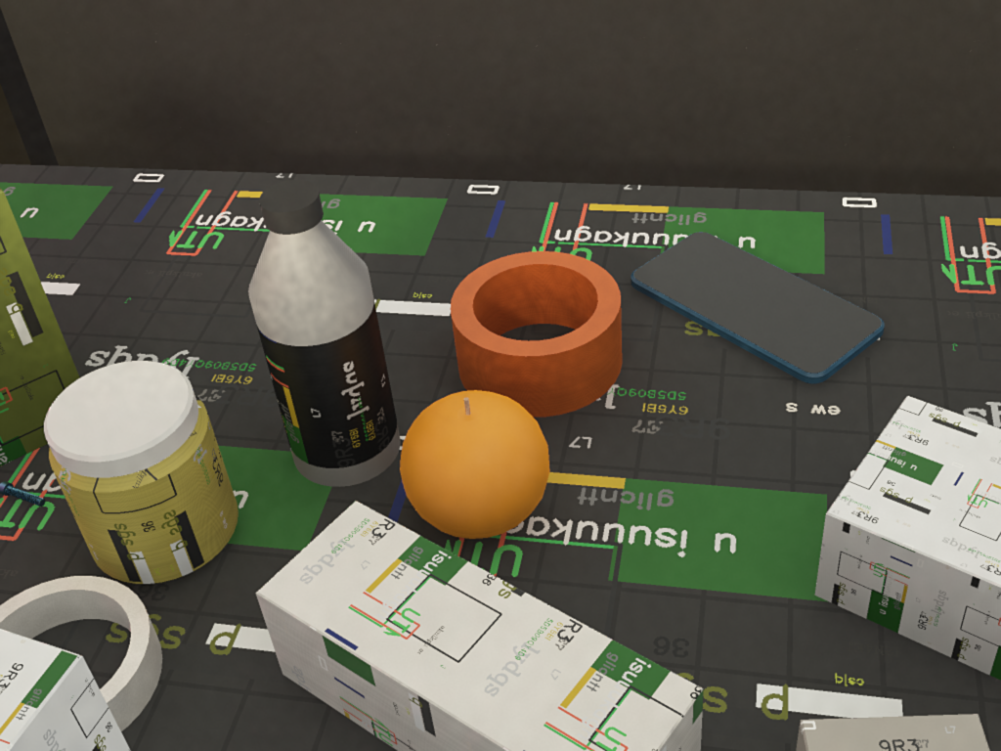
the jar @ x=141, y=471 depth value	0.603 m
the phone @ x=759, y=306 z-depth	0.778 m
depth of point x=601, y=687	0.506 m
